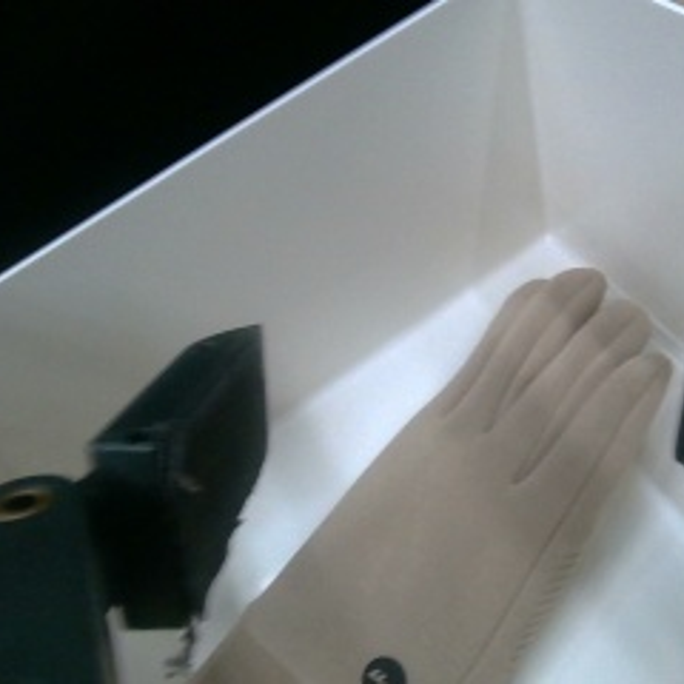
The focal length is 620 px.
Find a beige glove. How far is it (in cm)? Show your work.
Location: (411, 597)
Edges: (377, 460), (549, 605)
Apparent span = √((549 - 377)² + (605 - 460)²) = 225 px
True span ≈ 8.1 cm
Depth = focal length · true span / apparent span = 620 · 8.1 / 225 = 22.3 cm
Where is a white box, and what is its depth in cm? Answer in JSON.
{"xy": [540, 135], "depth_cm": 26.1}
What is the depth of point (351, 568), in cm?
22.5
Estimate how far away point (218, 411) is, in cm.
8.0
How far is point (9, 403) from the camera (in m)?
0.211
